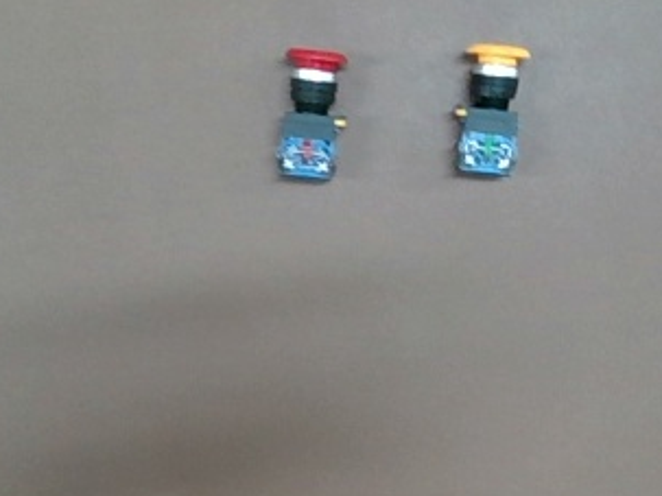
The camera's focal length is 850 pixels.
Relative to the camera, the spot at pixel [156, 31] sits at a depth of 22.0 inches.
Along the camera's viewing axis, the spot at pixel [431, 449] is 22.6 inches out.
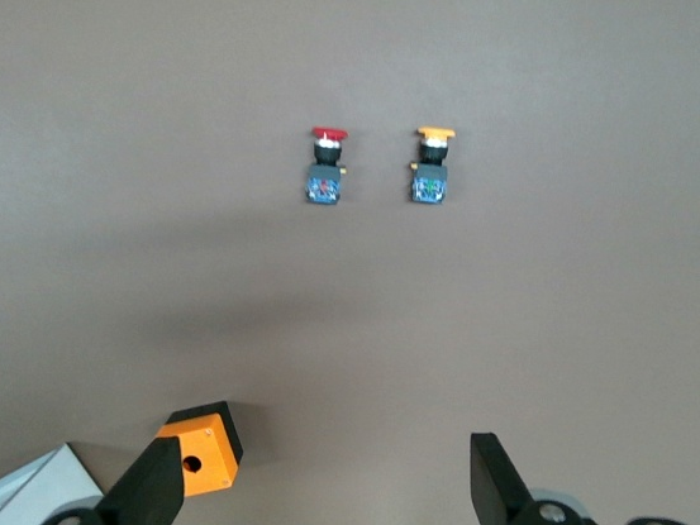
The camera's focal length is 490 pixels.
Relative to the camera, the spot at pixel [41, 426] sits at a depth of 24.0 inches.
Along the camera's viewing axis, the spot at pixel [414, 463] is 24.2 inches out.
